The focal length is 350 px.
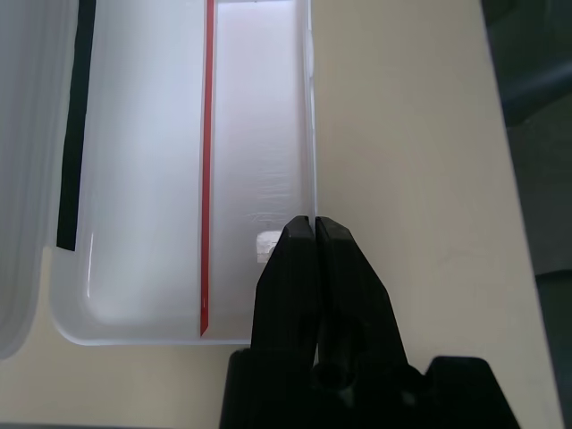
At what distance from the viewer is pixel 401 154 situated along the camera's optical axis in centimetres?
14.4

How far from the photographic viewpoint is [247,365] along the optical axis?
6.1 centimetres

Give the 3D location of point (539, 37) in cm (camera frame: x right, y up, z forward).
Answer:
(20.8, 14.7, 28.9)

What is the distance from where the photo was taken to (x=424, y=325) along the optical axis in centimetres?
12.9

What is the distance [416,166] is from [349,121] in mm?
33

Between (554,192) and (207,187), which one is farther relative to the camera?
(554,192)

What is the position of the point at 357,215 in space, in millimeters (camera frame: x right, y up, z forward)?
(29, 0, 142)

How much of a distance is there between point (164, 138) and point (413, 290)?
114 mm

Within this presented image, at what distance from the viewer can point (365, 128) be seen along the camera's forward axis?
0.488 feet

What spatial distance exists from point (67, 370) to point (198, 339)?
0.073 meters

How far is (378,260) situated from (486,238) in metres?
0.040

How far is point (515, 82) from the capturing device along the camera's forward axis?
0.312m

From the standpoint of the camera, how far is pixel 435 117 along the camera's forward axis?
5.65 inches

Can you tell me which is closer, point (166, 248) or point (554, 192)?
point (166, 248)

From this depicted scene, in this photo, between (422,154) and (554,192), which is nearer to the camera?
(422,154)

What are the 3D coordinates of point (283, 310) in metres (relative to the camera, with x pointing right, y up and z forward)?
(0.000, -0.020, 0.075)

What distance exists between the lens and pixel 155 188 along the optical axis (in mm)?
136

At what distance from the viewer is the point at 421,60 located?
0.490 feet

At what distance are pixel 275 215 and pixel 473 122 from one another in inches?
3.47

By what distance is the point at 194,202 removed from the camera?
131 millimetres

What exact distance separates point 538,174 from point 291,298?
78.5cm
